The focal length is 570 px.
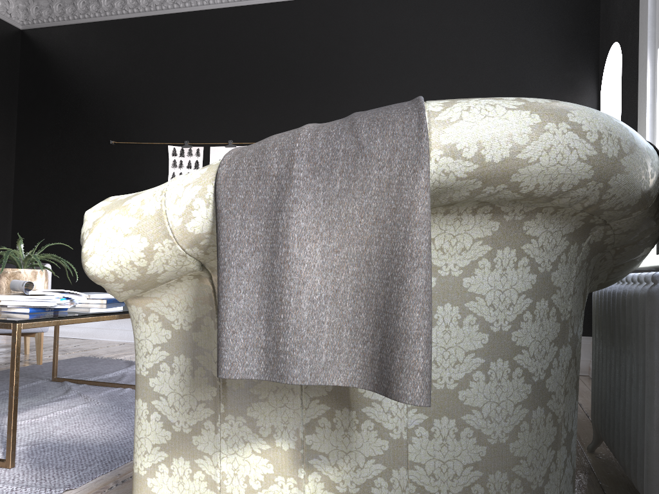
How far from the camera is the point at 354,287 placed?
1.02 meters

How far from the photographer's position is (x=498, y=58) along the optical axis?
16.9ft

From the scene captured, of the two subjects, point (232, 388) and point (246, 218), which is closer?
point (246, 218)

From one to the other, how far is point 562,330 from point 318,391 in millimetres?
590

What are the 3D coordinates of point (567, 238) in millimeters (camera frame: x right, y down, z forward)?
(532, -45, 1278)

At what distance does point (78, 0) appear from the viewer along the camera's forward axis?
6.34 m

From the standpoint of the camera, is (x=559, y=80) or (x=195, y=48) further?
(x=195, y=48)

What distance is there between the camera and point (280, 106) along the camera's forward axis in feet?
18.7

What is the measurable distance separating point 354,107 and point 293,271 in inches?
187

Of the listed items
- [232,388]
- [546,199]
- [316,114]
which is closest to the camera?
[546,199]

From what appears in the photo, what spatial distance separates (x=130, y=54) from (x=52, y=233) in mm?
2171

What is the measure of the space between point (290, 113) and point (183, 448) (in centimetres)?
475

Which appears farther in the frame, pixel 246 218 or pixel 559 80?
pixel 559 80

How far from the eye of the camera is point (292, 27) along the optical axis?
5.71 m

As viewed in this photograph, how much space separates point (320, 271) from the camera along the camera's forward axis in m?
1.02

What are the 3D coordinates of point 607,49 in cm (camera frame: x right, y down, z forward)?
(222, -166, 455)

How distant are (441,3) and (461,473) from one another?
199 inches

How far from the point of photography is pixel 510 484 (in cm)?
122

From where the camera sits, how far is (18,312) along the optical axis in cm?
252

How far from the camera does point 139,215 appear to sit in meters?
1.13

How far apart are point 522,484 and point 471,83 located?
180 inches

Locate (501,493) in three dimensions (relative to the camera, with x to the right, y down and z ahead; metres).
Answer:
(0.36, 0.50, 1.21)

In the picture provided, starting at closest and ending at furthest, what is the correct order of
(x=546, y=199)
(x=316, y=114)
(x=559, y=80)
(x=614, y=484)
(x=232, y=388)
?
(x=546, y=199) < (x=232, y=388) < (x=614, y=484) < (x=559, y=80) < (x=316, y=114)
